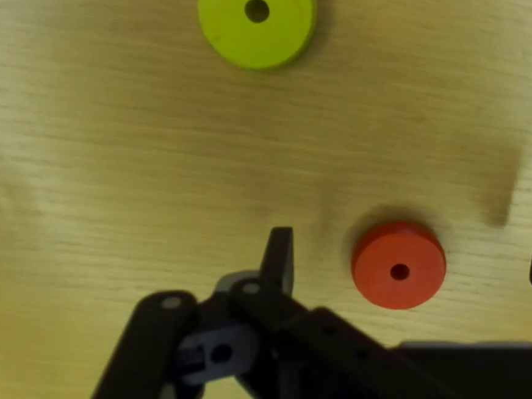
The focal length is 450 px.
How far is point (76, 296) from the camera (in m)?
0.192
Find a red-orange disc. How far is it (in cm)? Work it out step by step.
Location: (399, 256)
Edge pixels: (352, 265), (445, 265)
Size in pixels = 445 - 352 = 93 px
Physical size ≈ 3.6 cm
Distance from the camera = focal length * physical size / size in pixels = 450 * 3.6 / 93 = 17.4 cm
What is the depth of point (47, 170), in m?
0.170
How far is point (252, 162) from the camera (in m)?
0.169
